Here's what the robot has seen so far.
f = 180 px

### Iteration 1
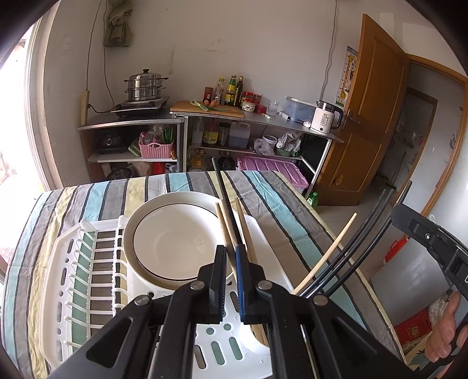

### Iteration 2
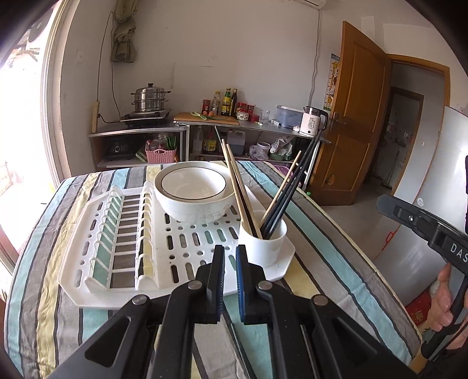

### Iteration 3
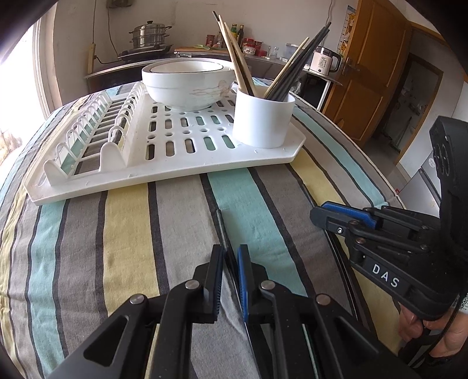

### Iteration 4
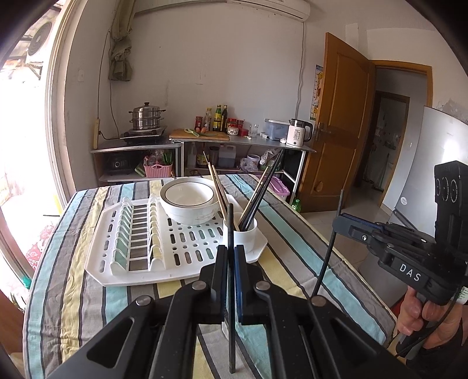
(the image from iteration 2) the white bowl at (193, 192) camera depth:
341 millimeters.
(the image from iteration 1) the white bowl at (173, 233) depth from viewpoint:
235 millimeters.
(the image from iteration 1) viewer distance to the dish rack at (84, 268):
195 millimeters.
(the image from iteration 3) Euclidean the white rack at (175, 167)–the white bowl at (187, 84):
122 millimeters.
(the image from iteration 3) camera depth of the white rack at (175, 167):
161 millimeters.
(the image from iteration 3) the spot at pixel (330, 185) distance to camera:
199 millimeters.
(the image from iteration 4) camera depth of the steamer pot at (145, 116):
1140 millimeters.
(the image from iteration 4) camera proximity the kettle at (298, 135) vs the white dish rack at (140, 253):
The white dish rack.
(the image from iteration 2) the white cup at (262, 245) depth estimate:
229 millimeters.
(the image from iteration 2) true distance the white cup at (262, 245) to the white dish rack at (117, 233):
251 millimeters.
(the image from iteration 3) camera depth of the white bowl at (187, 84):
188 millimeters.
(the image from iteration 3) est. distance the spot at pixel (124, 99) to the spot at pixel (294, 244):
395 millimeters.
